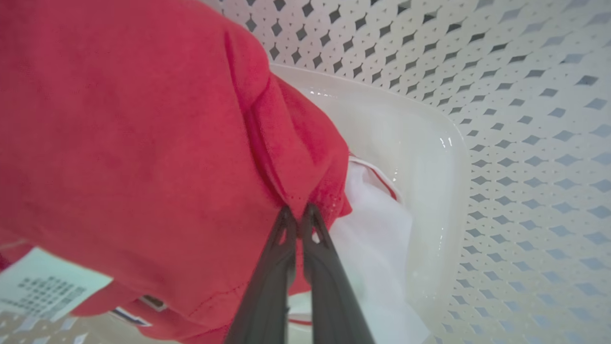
The estimated depth of point (443, 137) from the camera is 128 mm.
As far as I can tell, point (431, 138) is 130 mm from the camera.
The scene depth at point (346, 116) is 132 mm.
Point (437, 146) sits 130 mm from the camera.
In camera coordinates, point (373, 131) has a depth of 132 mm.
